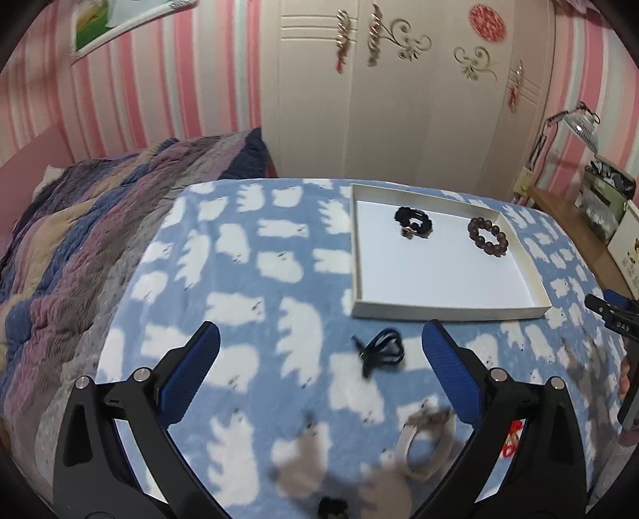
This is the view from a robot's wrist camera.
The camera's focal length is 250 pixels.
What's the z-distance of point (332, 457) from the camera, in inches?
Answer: 6.5in
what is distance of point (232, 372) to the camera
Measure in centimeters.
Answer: 21.7cm
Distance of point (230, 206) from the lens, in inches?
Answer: 15.7in
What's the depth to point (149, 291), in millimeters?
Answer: 271mm
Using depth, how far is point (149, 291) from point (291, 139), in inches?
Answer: 38.7in
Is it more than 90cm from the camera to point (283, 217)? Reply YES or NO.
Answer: NO
